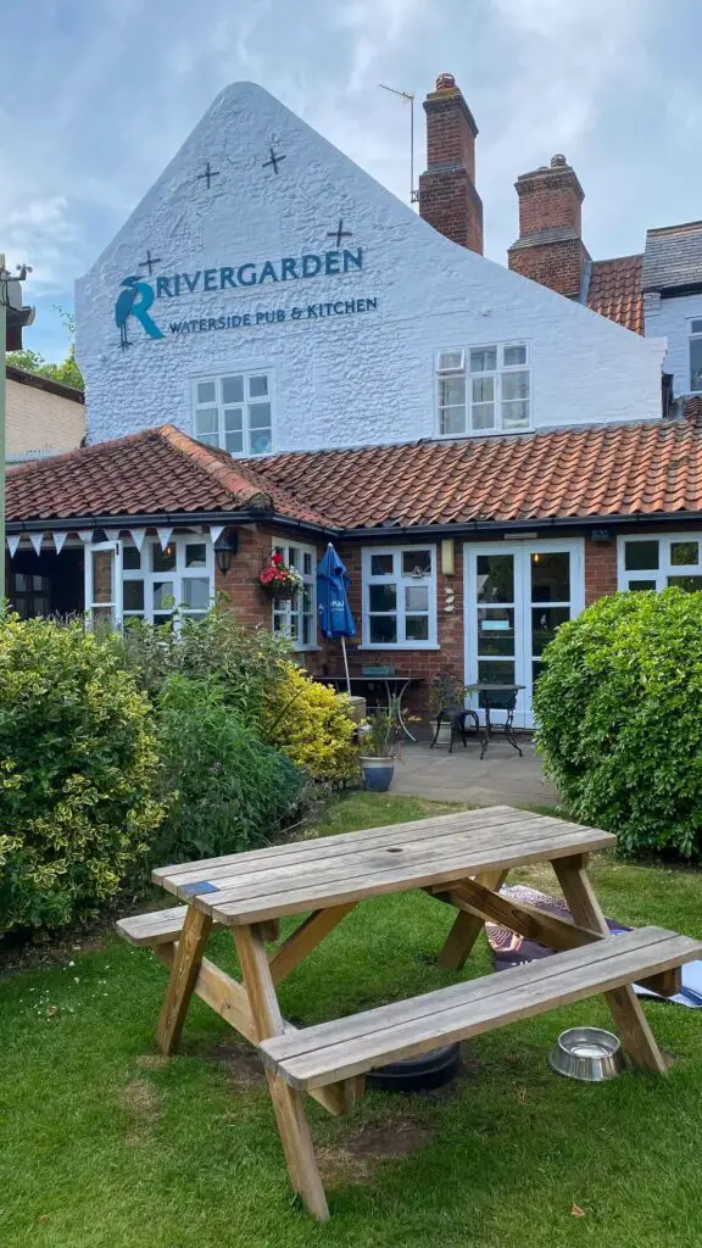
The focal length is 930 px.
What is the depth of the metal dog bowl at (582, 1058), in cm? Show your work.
Endpoints: (548, 1055), (624, 1055)
Real span ~ 27.9 cm
Span in pixels = 624 - 548 = 76 px
Distance from the camera = focal length * real span / span in pixels = 930 * 27.9 / 76 = 341.4 cm
